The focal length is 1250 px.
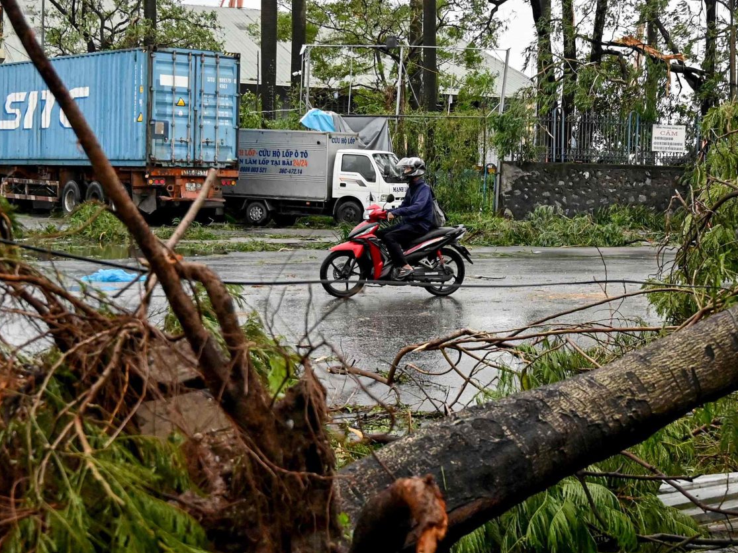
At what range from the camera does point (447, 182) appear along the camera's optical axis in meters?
26.9

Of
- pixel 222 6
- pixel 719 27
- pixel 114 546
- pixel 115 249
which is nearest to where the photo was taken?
pixel 114 546

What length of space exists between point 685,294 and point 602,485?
136cm

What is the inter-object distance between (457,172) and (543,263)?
878cm

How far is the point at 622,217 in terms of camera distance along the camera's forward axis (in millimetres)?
25142

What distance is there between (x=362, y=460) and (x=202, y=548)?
113 centimetres

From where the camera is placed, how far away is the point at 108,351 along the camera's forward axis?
298 cm

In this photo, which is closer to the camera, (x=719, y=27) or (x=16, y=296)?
(x=16, y=296)

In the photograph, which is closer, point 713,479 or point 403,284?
point 713,479

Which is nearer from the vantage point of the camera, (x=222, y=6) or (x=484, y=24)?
(x=484, y=24)

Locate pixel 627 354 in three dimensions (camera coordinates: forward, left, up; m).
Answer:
(4.25, -0.89, -0.27)

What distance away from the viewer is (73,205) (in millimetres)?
25367

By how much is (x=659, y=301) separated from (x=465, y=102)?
2739cm

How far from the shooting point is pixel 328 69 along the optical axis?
1781 inches

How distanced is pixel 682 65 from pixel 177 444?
23003mm

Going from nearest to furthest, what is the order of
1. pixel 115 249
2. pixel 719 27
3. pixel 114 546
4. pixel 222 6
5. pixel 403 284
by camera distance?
pixel 114 546
pixel 115 249
pixel 403 284
pixel 719 27
pixel 222 6

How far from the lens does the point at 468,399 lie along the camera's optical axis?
8.01 metres

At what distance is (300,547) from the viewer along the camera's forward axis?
296 cm

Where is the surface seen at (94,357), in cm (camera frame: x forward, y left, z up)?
(296, 61, -18)

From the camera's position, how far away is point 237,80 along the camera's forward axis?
82.4 ft

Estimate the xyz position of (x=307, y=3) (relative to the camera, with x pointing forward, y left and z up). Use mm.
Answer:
(45191, 2149, 9760)

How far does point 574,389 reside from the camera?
4.01 metres

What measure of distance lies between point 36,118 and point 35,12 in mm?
16950
